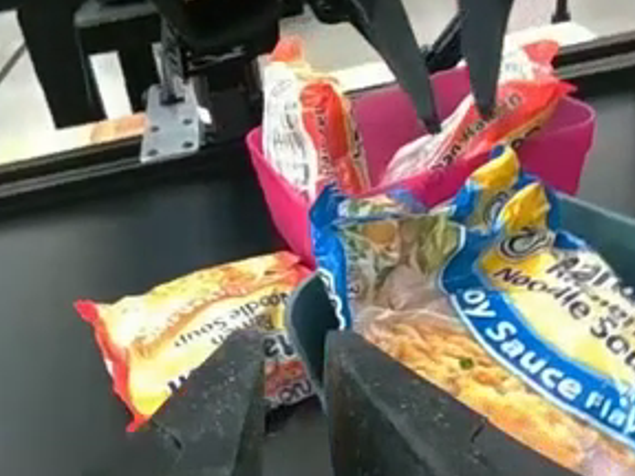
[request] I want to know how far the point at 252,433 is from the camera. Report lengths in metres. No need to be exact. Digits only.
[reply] 0.08
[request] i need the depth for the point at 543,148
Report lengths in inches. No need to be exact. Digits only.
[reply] 16
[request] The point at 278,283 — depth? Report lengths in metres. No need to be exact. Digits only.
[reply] 0.37
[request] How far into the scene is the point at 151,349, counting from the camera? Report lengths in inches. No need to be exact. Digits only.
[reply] 13
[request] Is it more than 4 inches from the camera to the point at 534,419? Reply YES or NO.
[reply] YES
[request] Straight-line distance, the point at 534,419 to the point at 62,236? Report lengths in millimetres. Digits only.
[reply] 399
